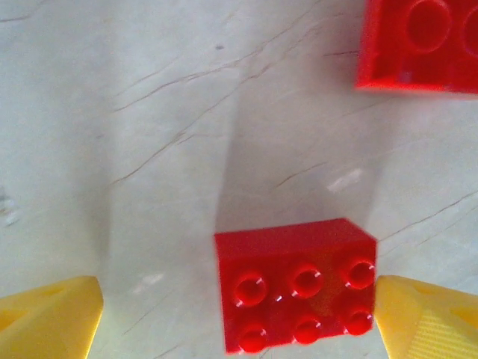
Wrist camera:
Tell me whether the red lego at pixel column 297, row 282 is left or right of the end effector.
Right.
